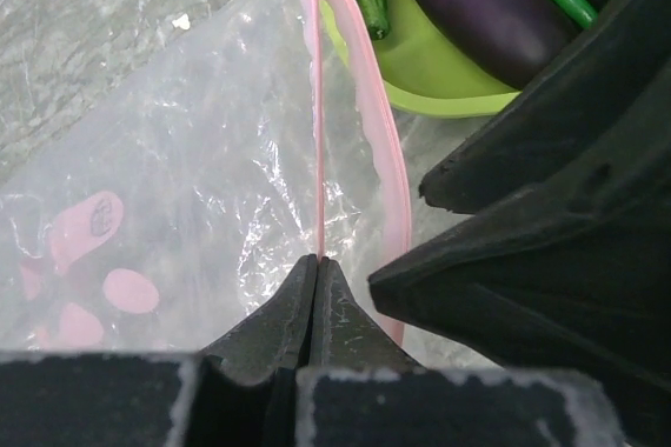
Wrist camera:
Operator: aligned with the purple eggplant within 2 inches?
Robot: no
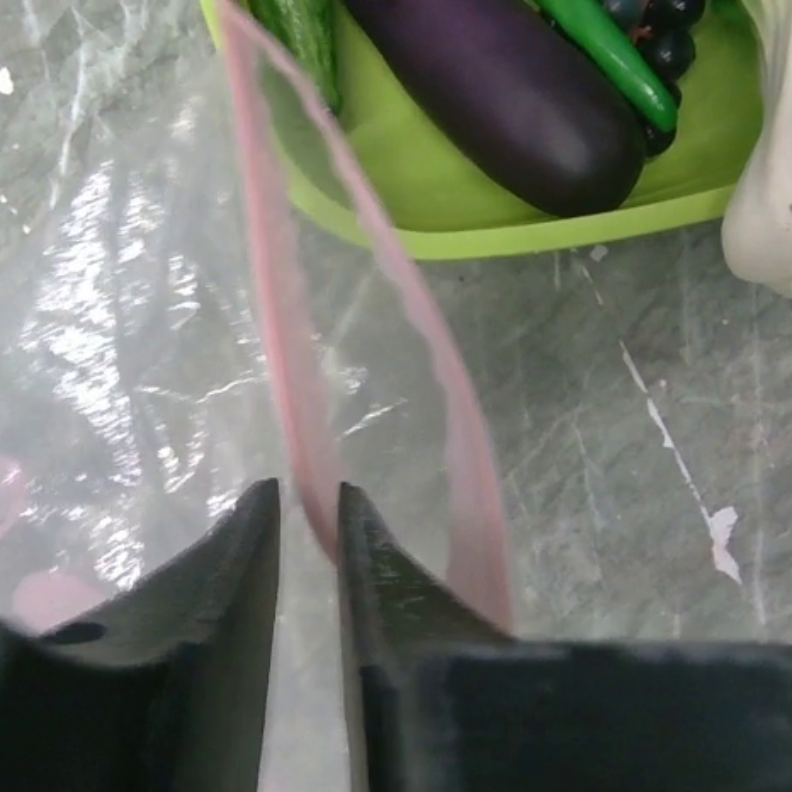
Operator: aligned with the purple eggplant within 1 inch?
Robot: no
